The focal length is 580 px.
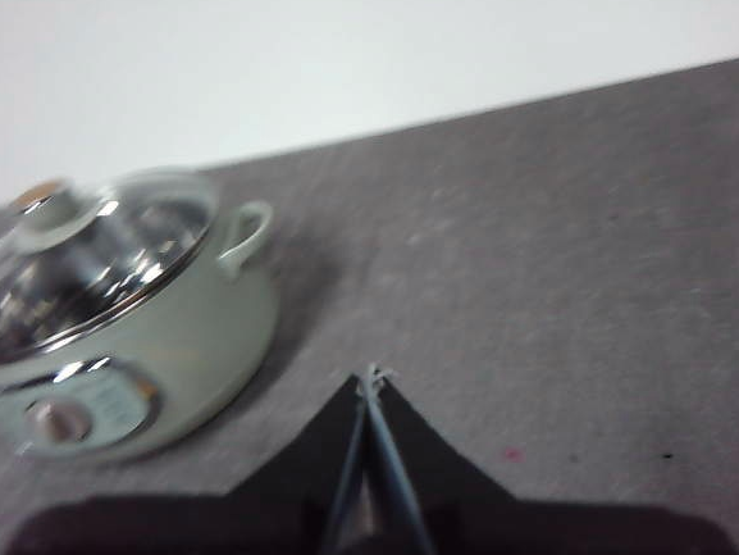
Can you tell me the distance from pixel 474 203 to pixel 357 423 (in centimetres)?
50.8

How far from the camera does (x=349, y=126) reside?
0.808 metres

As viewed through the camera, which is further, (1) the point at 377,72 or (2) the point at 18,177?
(2) the point at 18,177

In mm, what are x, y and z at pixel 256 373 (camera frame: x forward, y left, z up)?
(489, 95, -81)

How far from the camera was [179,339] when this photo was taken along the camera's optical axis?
1.286 feet

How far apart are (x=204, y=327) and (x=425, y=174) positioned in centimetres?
35.1

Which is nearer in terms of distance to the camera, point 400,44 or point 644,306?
point 644,306

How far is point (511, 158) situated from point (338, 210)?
0.659ft

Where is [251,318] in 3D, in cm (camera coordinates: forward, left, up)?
(44.3, 9.0, -3.1)

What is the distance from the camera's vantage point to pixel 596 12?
2.153ft

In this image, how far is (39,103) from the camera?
34.14 inches

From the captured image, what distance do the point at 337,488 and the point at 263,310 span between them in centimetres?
38.3

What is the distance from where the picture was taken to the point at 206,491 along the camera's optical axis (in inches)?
16.20

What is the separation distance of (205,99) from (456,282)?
507mm

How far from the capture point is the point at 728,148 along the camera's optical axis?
0.534 metres

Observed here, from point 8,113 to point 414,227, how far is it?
2.298 ft

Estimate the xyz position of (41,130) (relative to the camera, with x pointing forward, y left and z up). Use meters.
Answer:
(0.901, 0.507, 0.228)

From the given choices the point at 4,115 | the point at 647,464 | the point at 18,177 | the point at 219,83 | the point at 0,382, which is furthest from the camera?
the point at 18,177

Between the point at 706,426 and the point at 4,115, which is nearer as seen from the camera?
the point at 706,426

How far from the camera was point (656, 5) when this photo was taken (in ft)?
2.101

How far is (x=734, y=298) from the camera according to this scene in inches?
15.93

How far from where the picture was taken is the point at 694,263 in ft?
1.442

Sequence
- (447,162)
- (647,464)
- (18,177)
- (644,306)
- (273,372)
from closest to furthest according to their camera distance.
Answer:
(647,464), (644,306), (273,372), (447,162), (18,177)
